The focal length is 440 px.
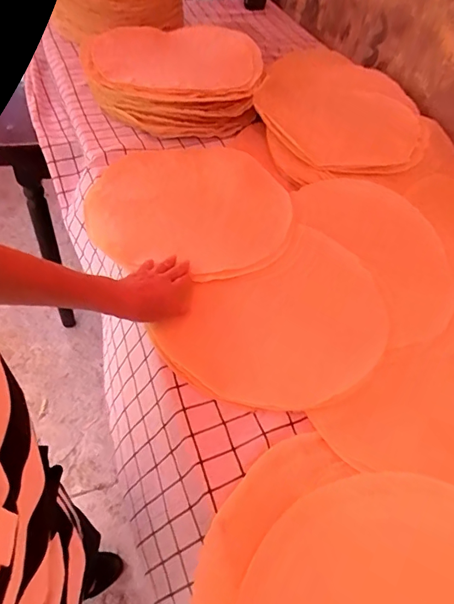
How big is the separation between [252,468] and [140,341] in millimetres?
241

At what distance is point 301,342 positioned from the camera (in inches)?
24.42

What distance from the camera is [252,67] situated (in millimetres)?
1013

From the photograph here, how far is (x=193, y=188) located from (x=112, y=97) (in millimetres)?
281

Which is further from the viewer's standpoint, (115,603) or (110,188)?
(115,603)

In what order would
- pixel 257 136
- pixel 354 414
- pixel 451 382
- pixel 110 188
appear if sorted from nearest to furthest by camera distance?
pixel 354 414 < pixel 451 382 < pixel 110 188 < pixel 257 136

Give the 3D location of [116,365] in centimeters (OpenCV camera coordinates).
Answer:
(-17.3, 9.9, 68.9)

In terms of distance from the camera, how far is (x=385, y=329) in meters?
0.639

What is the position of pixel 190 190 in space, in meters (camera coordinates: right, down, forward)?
(-0.071, -0.214, 0.843)

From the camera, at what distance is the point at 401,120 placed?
1.024 meters

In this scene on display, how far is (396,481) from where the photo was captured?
48.9cm

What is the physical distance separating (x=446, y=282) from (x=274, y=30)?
1142 mm

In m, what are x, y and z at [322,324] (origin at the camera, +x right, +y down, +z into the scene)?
(0.141, 0.033, 0.642)

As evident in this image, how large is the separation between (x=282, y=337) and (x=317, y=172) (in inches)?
15.61

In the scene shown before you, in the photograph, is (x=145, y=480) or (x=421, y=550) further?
(x=145, y=480)

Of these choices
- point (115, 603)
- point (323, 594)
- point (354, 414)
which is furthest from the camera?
point (115, 603)

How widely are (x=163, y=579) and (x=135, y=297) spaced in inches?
13.62

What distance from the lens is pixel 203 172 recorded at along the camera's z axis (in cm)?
87.9

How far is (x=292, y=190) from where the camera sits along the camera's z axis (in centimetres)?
85.8

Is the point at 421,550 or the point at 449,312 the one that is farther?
the point at 449,312

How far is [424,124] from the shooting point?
1.009 m

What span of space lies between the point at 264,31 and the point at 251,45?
1.471ft

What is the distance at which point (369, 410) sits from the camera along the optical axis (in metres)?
0.565
